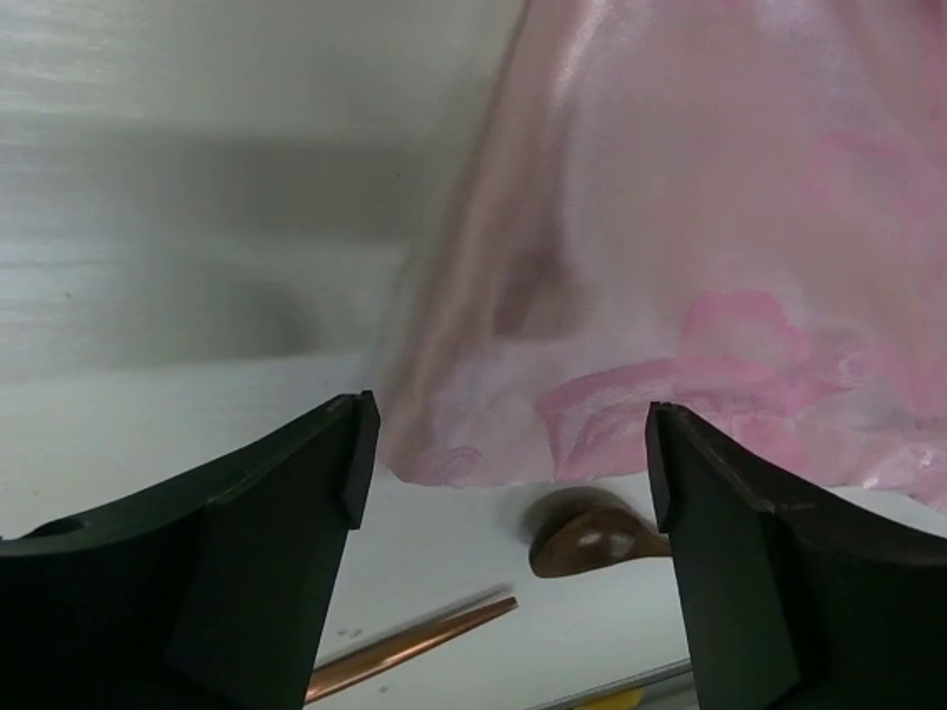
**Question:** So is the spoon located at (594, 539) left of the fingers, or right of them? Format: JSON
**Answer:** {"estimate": "right"}

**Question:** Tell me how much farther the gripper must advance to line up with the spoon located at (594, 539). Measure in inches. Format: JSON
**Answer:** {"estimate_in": 0.3}

